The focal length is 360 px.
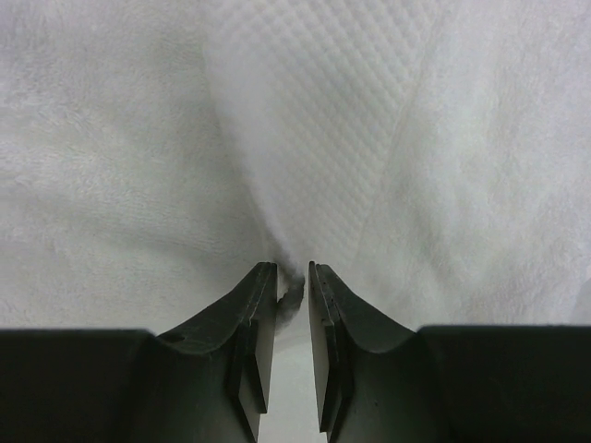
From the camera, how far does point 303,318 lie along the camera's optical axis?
17.2cm

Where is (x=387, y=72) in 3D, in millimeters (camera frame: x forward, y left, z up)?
(135, -35, 55)

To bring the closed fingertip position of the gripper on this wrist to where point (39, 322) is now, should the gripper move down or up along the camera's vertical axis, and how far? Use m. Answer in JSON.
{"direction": "down", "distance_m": 0.023}

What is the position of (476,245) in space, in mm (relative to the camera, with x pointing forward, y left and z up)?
(188, -95, -13)

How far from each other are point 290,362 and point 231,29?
0.159 metres

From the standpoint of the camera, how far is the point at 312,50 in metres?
0.131

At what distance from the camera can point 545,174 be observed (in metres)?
0.169

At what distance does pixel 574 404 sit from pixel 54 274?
0.531ft

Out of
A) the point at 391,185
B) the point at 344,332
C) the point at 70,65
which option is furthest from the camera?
the point at 391,185

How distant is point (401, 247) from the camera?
0.602ft

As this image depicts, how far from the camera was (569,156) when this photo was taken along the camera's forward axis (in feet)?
0.539

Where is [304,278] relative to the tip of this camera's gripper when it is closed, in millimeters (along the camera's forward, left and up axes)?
(10, -8, -7)

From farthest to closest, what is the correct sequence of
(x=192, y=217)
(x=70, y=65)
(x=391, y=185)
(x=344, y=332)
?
(x=391, y=185), (x=192, y=217), (x=70, y=65), (x=344, y=332)

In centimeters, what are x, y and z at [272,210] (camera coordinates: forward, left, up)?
(14.6, 0.8, 0.4)

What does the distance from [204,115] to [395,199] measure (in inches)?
3.68

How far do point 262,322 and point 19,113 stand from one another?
0.343ft

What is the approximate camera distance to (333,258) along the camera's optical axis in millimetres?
168

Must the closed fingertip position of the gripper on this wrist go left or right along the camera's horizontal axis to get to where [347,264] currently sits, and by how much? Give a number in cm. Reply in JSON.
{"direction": "right", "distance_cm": 2.9}

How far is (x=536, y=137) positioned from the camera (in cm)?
15.9

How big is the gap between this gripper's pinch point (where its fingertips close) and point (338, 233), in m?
0.030

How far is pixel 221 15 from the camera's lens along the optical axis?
0.121 meters

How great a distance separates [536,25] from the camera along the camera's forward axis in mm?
136

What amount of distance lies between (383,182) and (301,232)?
0.144 feet

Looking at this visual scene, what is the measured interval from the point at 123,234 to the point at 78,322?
0.045 m

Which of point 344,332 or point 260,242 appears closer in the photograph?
point 344,332

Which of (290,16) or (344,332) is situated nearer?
(344,332)

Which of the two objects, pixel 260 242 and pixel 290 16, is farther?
pixel 260 242
